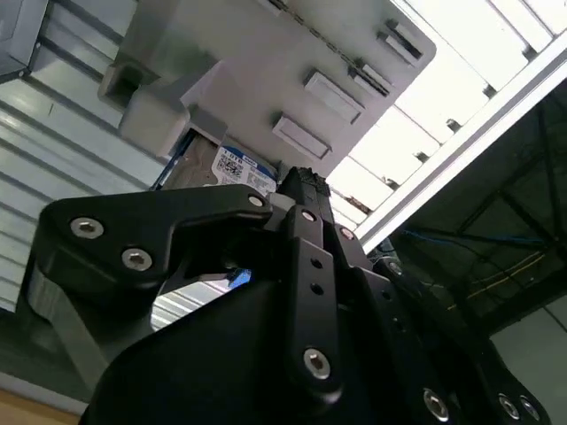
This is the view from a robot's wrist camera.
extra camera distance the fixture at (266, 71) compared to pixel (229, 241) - 192mm
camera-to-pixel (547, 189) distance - 1229mm
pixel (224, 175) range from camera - 274mm
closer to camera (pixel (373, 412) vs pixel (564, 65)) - pixel (373, 412)
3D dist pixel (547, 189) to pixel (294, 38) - 1325mm
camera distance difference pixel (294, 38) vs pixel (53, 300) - 216mm
